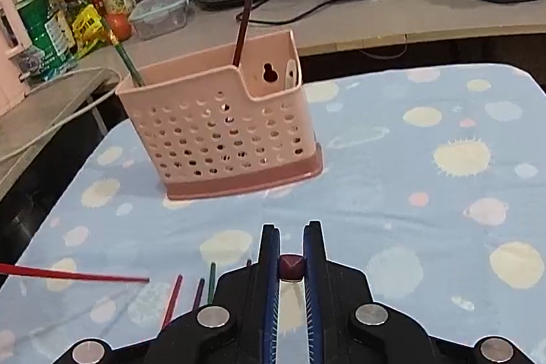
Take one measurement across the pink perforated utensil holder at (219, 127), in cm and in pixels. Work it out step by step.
True span ≈ 15.8 cm
Edge pixels: (201, 51), (237, 193)
Span in pixels = √((237 − 201)² + (193 − 51)²) = 146 px
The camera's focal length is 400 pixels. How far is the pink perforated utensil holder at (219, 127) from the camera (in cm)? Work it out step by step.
Depth = focal length × true span ÷ span in pixels = 400 × 15.8 ÷ 146 = 43.3 cm
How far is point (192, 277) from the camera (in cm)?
35.2
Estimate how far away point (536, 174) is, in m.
0.35
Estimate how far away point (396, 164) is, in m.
0.41
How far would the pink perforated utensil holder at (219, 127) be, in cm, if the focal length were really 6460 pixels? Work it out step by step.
Depth = focal length × true span ÷ span in pixels = 6460 × 15.8 ÷ 146 = 699.1 cm
